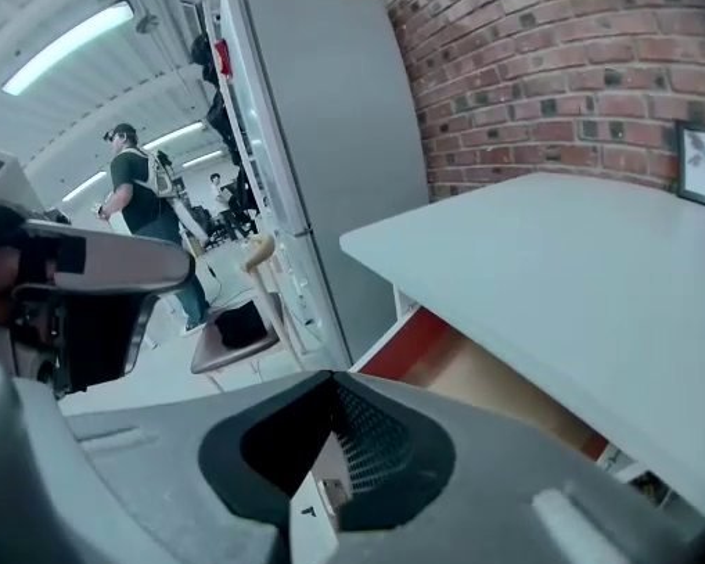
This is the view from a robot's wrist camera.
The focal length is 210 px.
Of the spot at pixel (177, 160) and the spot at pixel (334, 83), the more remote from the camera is the spot at pixel (177, 160).
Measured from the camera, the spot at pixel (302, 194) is 55.1 cm away.
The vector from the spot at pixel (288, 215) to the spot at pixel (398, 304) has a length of 40.3 cm.
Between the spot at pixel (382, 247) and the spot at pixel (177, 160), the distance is 557.1 cm.
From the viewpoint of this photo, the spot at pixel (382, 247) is 22.0 cm away.
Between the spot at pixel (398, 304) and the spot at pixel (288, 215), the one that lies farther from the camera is the spot at pixel (288, 215).
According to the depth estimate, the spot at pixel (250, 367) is 106.8 cm from the camera.
